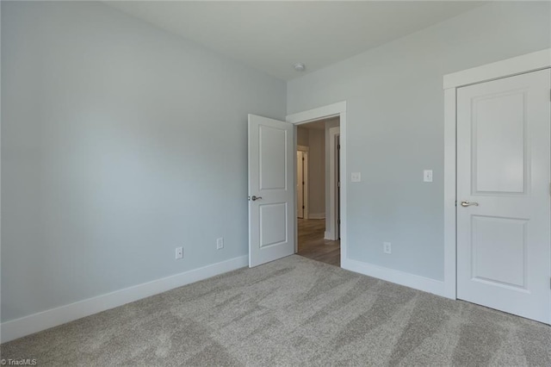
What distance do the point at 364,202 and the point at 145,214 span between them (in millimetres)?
2352

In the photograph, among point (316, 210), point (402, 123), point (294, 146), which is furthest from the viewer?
point (316, 210)

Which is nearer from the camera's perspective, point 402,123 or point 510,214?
point 510,214

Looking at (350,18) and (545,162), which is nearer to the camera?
(545,162)

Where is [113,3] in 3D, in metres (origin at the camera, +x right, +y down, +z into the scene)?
(-1.39, -1.54, 2.09)

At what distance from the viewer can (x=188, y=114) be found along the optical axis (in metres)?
2.65

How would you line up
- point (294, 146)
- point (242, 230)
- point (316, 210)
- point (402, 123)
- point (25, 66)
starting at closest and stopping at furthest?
point (25, 66)
point (402, 123)
point (242, 230)
point (294, 146)
point (316, 210)

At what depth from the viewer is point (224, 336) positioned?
5.67 feet

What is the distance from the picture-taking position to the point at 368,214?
2844 millimetres

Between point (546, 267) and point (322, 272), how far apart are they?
1.88 meters

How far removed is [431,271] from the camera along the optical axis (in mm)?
2381

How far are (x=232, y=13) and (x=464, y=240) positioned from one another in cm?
293

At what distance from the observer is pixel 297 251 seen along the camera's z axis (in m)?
3.83

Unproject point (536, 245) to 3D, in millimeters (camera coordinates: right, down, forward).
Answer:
(2022, 483, 1888)

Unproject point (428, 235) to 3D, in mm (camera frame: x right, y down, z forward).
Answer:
(1503, 512, 2398)

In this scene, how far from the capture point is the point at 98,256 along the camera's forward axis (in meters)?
2.08

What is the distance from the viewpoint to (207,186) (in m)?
2.82

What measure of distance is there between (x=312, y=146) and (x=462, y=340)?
6.16 metres

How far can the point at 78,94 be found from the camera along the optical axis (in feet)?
6.48

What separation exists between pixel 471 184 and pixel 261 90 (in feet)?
8.63

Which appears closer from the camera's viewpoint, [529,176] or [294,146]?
[529,176]

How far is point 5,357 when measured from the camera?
60.9 inches

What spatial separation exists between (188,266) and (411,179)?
99.9 inches
